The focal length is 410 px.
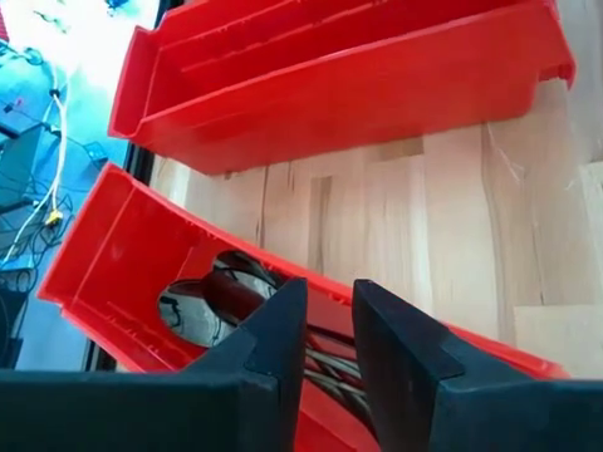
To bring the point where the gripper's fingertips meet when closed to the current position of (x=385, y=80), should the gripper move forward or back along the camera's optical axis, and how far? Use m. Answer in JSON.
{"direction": "forward", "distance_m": 0.126}

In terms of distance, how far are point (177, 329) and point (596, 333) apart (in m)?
0.26

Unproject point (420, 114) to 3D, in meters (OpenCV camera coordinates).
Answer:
(0.078, -0.073, 0.270)

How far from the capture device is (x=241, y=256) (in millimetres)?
289

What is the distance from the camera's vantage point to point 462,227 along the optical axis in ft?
0.86

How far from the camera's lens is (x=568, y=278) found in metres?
0.23

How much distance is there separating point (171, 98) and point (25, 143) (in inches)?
100.43

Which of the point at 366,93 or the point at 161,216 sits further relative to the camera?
the point at 161,216

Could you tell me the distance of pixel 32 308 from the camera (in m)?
2.02

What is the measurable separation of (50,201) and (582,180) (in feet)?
8.06

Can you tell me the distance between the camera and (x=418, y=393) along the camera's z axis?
0.06 meters

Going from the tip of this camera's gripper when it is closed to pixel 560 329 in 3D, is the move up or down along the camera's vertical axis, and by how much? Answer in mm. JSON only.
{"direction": "down", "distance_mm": 36}

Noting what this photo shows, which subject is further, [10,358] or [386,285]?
[10,358]

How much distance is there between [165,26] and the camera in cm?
32.7

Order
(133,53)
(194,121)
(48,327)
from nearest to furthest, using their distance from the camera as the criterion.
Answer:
(194,121)
(133,53)
(48,327)

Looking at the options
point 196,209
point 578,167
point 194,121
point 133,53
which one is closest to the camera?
point 578,167

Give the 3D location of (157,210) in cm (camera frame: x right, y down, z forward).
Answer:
(-10.9, -1.2, 30.5)

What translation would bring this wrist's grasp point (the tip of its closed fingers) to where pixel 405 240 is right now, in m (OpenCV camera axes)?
(0.062, -0.011, 0.167)

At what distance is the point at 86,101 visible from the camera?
7.941ft

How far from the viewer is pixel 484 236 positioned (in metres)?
0.25

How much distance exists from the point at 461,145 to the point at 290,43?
15.8cm

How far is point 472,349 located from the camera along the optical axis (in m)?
0.07

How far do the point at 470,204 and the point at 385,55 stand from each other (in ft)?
0.37

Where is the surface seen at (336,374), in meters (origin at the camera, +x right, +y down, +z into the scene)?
(0.022, 0.095, 0.259)

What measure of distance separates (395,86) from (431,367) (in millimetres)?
208

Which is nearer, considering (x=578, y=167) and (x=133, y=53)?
(x=578, y=167)

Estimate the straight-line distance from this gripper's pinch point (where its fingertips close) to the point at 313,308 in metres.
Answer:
0.18
